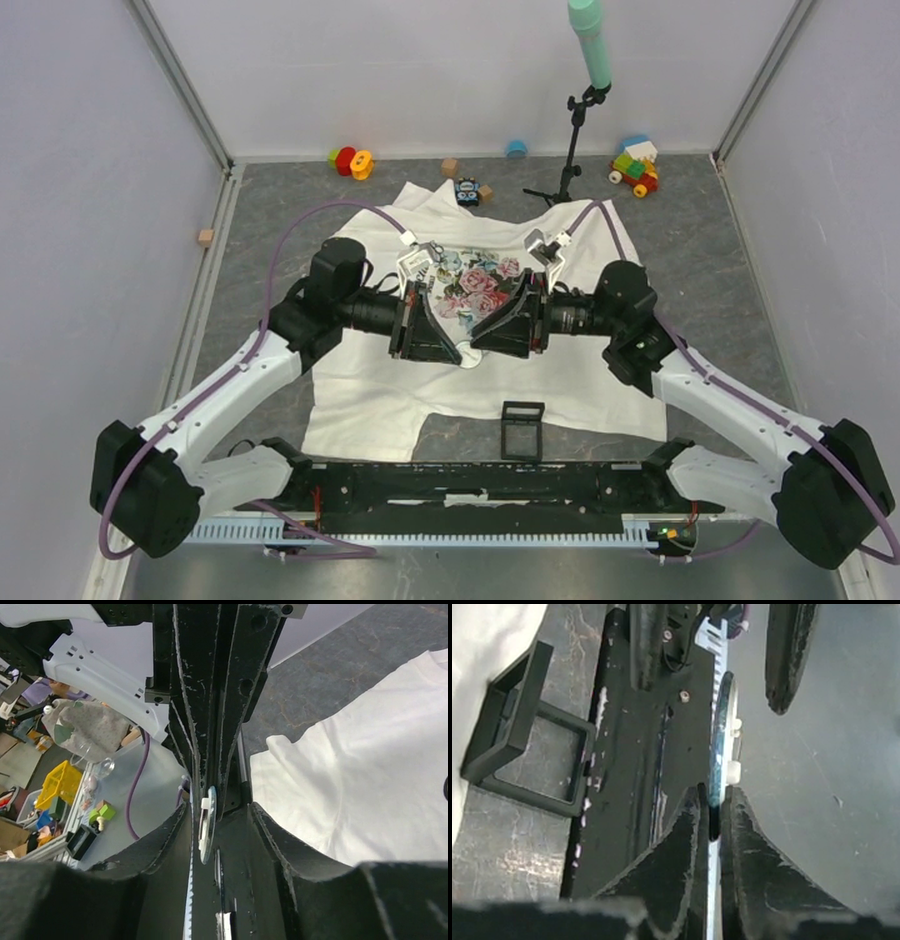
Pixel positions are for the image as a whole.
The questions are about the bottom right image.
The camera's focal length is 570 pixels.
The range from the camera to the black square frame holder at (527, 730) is 31cm.
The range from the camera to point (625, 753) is 44cm.
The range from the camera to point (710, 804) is 13cm.
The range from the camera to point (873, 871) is 62cm.
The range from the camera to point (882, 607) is 83cm.
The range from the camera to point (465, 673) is 37cm.
